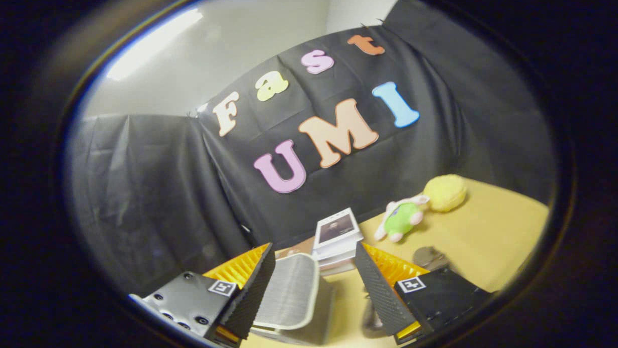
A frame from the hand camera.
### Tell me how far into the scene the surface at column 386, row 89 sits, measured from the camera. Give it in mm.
It's 783 millimetres away.

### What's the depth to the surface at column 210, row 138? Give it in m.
1.135 metres.

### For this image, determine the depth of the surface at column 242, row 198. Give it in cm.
It's roughly 110.7 centimetres from the lens.

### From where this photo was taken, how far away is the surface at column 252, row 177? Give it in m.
Around 1.110 metres.

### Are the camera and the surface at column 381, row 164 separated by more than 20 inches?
Yes.

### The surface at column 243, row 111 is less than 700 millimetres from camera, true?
No.

